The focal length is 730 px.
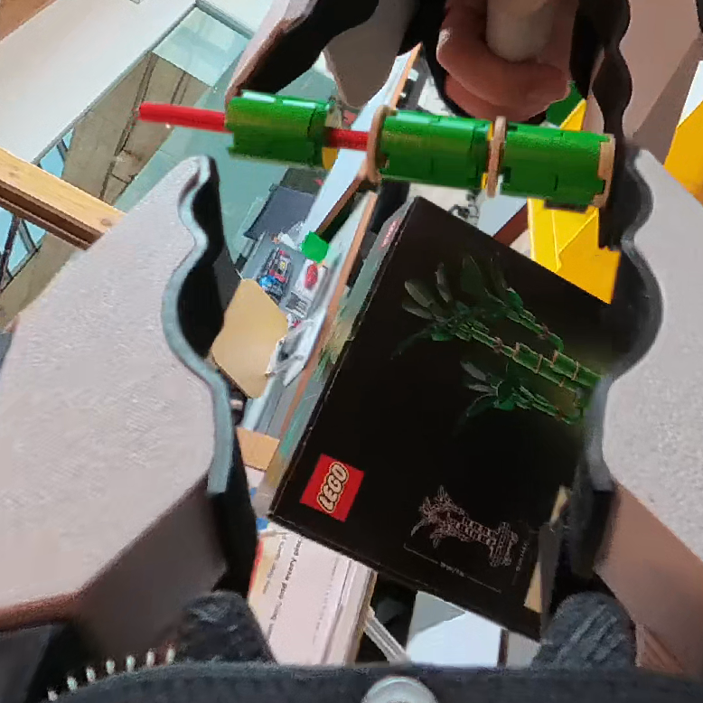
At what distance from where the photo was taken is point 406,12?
0.208 meters

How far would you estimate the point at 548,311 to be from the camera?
427 millimetres

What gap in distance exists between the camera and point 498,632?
62.4 cm

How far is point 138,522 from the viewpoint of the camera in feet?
0.242

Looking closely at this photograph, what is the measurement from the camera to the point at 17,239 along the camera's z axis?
15.924 feet

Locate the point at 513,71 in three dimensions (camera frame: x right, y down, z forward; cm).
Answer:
(5.8, -9.9, 23.6)

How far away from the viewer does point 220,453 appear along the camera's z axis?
0.260 feet

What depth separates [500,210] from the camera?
108.9 cm

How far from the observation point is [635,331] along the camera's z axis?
97 millimetres

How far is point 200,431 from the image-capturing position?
0.082 meters
